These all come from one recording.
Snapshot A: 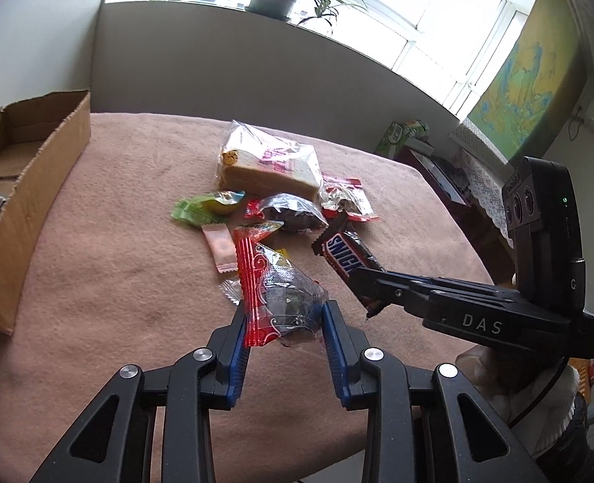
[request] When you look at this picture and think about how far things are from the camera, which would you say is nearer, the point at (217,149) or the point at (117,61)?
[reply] The point at (217,149).
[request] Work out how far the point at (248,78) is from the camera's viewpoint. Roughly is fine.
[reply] 648 millimeters.
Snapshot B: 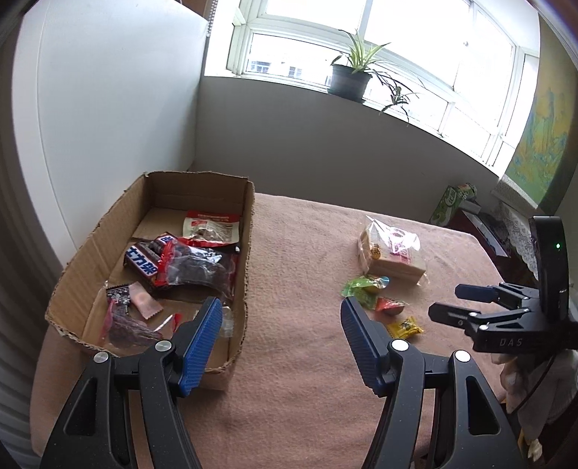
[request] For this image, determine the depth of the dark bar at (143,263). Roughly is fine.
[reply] 209 millimeters.
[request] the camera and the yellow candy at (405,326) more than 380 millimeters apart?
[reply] No.
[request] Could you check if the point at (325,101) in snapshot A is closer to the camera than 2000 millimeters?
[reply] Yes.
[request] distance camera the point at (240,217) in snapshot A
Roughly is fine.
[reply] 227 millimeters.
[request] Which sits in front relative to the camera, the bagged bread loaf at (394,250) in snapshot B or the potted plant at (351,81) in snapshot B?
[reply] The bagged bread loaf.
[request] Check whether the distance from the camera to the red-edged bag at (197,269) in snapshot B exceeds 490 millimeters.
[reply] No.
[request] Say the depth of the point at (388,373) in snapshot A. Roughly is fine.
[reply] 64 millimeters.
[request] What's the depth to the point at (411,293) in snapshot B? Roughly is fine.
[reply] 295 millimeters.
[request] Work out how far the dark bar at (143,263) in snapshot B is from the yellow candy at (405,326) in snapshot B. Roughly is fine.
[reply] 310 millimeters.
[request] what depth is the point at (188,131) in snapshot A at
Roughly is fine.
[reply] 291 millimeters.
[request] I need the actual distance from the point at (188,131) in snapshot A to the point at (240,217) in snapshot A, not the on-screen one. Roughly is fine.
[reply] 169 millimeters.
